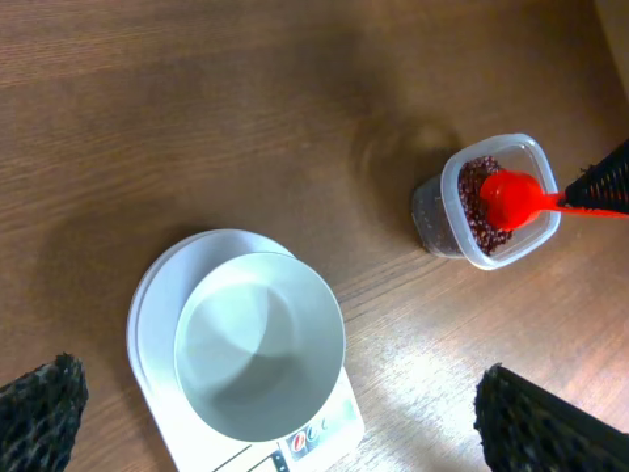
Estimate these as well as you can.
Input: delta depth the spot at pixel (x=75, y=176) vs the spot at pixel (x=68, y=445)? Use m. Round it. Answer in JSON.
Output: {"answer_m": 0.21}
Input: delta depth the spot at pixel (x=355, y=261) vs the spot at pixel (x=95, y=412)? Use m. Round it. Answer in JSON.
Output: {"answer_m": 0.13}
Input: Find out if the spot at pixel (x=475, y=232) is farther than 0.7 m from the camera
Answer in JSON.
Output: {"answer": false}
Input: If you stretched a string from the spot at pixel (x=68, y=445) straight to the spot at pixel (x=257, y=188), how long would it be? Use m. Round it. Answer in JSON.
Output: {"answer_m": 0.30}
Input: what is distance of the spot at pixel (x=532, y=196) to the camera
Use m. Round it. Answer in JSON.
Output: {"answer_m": 0.42}
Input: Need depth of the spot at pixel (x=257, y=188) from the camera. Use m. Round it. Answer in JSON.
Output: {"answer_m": 0.38}
